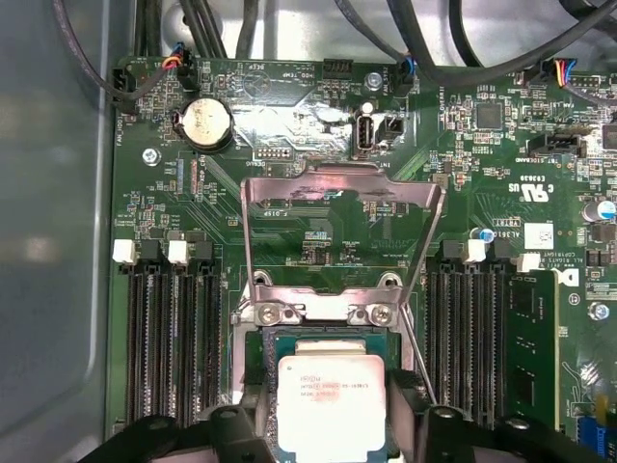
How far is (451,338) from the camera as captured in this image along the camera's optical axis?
16.3 centimetres

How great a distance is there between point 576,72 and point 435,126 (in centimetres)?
7.1

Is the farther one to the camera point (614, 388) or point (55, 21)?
point (614, 388)

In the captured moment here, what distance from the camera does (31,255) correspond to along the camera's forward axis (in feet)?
0.38

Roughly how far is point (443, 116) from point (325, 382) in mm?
125

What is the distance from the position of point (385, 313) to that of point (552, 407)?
2.61 inches

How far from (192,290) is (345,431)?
0.276 ft

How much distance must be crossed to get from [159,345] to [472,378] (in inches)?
5.25

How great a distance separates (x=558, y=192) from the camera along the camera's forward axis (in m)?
0.17

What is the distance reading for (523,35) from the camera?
18.6 centimetres

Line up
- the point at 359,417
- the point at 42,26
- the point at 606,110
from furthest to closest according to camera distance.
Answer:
the point at 606,110 > the point at 359,417 > the point at 42,26

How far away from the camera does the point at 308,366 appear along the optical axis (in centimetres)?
15.3

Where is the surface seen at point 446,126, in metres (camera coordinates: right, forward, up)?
(0.062, 0.169, 0.049)

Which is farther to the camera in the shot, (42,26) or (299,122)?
(299,122)

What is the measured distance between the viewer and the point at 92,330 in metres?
0.15

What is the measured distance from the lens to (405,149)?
16.8 cm

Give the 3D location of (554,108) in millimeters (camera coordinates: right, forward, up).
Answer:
(112, 171, 58)

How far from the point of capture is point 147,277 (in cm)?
15.7

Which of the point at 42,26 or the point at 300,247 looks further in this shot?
the point at 300,247

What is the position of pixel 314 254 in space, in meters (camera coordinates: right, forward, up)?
(0.003, 0.164, -0.007)

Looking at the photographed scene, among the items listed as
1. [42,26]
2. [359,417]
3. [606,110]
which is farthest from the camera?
[606,110]

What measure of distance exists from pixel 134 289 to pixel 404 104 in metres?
0.14

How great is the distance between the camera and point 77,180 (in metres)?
0.14
